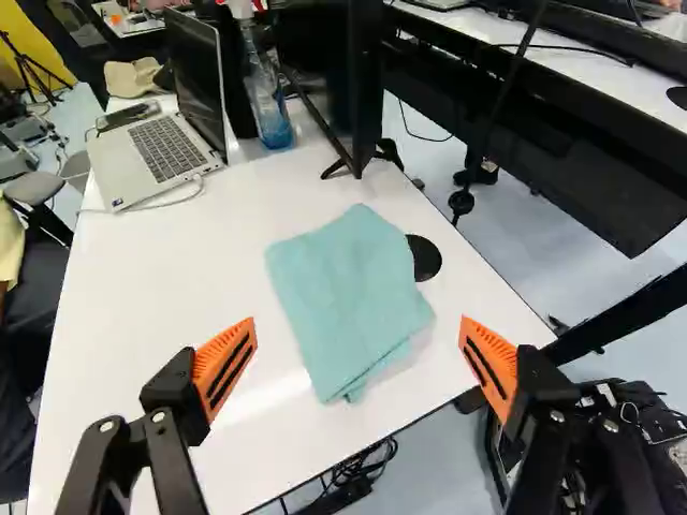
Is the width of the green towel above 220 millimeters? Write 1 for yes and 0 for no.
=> 0
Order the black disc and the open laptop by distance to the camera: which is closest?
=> It's the black disc.
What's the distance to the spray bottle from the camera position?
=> Its depth is about 487 millimeters.
